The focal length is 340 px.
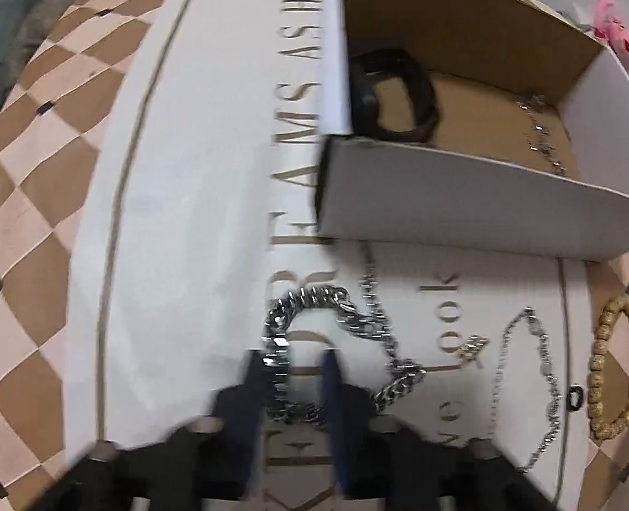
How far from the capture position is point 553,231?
11.6cm

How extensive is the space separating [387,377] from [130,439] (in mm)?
110

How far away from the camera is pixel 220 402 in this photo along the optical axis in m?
0.088

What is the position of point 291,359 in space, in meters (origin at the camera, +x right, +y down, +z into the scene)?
(-0.009, 0.040, 0.126)

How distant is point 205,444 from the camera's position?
0.069 metres

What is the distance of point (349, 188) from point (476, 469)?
0.083 metres

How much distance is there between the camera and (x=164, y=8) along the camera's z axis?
7.52 inches

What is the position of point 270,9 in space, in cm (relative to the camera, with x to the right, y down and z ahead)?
(-2.7, -17.3, 19.1)

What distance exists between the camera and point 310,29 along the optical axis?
0.606ft

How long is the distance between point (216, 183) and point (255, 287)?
5.2cm

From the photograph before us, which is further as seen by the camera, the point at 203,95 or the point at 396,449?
the point at 203,95

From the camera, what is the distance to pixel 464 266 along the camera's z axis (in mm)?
143

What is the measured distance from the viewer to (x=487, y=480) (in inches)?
2.24

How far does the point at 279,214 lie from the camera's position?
14.4 cm

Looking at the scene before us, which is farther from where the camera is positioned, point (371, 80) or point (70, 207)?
point (371, 80)

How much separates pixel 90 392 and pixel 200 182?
0.107m

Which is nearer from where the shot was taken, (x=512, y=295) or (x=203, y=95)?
(x=512, y=295)
